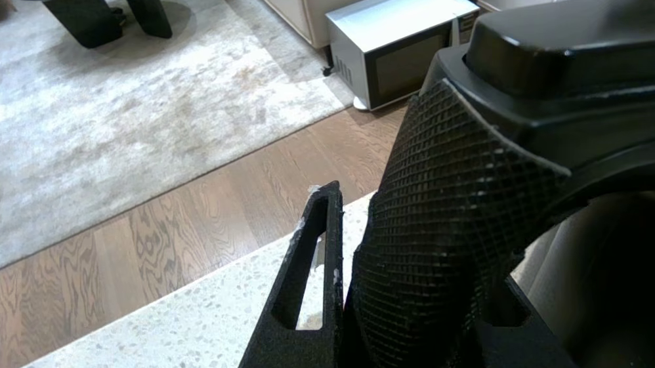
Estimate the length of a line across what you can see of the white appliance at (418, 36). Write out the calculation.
True size ≈ 59.2 cm
Opposite edges: (334, 67), (476, 16)
Apparent size = √((476 − 334)² + (67 − 16)²) = 151 px
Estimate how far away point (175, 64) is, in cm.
221.3
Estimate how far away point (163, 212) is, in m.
1.568
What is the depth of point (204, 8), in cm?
257.1
